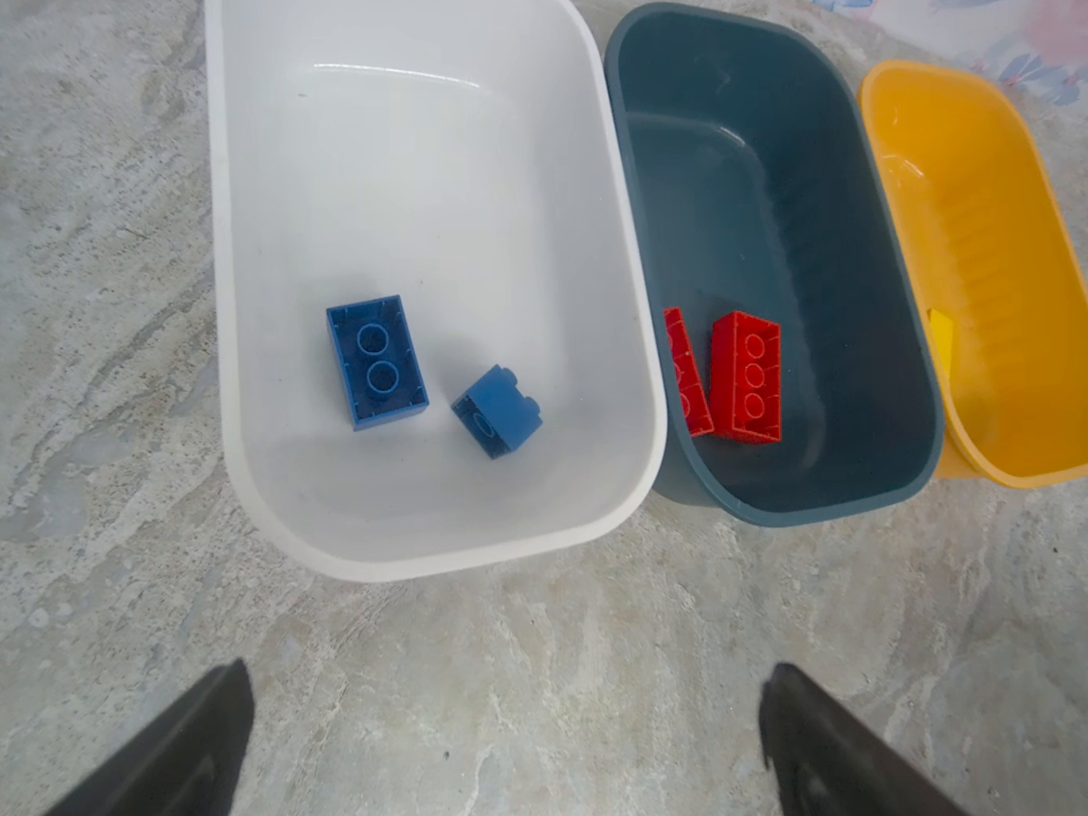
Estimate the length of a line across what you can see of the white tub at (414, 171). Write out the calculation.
Physical span ≈ 16.2 cm
Edge pixels: (215, 256), (634, 228)
Apparent span = √((634 − 215)² + (256 − 228)²) = 420 px
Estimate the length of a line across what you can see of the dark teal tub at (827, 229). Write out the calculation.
Physical span ≈ 24.7 cm
Edge pixels: (741, 16), (816, 522)
Apparent span = √((816 − 741)² + (522 − 16)²) = 512 px
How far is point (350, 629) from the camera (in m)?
0.224
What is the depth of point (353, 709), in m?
0.219
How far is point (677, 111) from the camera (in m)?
0.334
